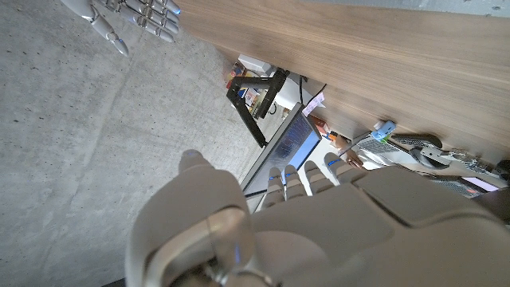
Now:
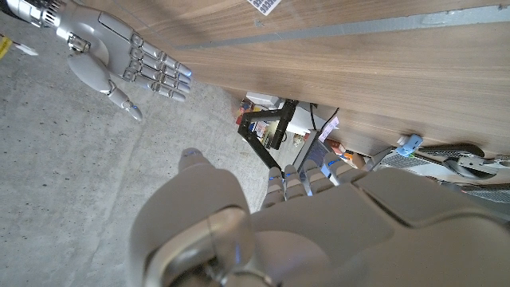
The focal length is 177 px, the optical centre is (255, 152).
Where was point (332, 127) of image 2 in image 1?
[317, 102]
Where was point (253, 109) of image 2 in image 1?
[244, 75]
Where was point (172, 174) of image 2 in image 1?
[156, 132]
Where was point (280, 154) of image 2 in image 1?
[267, 126]
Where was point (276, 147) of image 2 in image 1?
[262, 116]
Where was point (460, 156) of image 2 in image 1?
[423, 146]
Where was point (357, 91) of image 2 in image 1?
[342, 68]
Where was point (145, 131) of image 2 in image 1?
[128, 80]
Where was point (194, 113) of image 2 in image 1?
[182, 69]
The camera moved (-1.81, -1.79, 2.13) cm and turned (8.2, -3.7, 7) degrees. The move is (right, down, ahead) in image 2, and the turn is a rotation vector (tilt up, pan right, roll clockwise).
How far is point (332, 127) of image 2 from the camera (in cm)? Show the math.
In image 1: (317, 102)
Lens distortion: small
Corrected for the turn = (317, 102) rotated by (-8.2, 3.7, -7) degrees = (323, 120)
Shift in x = 323 − 332 = -9 px, too small to triangulate
Depth ≈ 55.6 cm
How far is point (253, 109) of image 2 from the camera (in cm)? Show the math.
In image 1: (244, 75)
Lens distortion: small, but non-square pixels can throw off triangulation
Depth ≈ 104.5 cm
